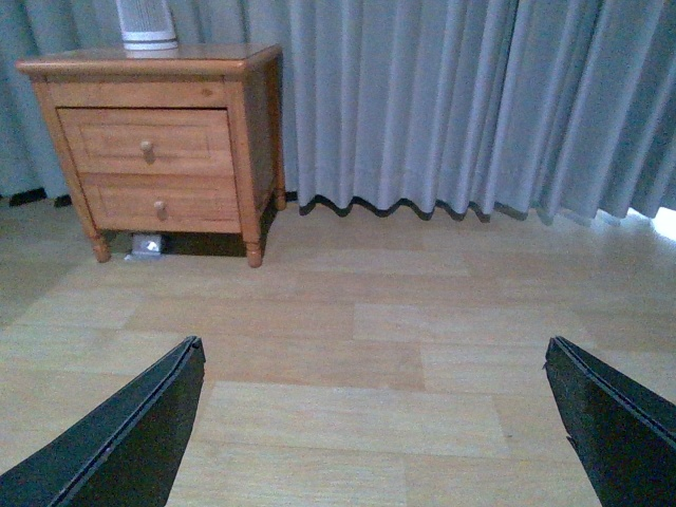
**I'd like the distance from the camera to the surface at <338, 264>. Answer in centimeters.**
114.7 cm

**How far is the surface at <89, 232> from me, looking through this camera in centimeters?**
101.9 cm

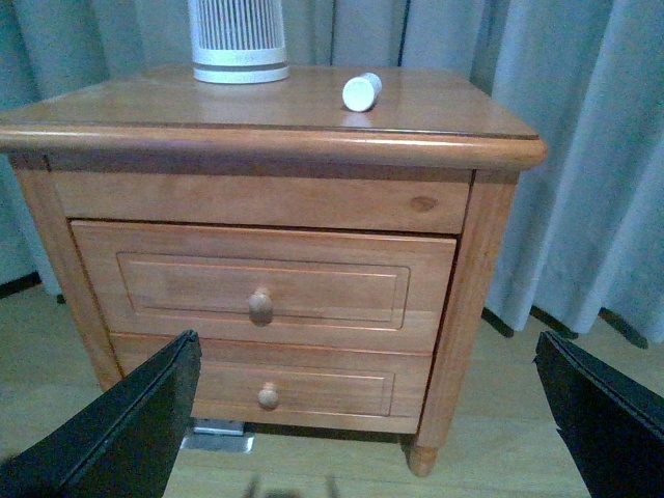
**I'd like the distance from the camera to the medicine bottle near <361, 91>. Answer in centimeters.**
38.0 cm

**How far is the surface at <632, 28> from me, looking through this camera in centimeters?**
58.5 cm

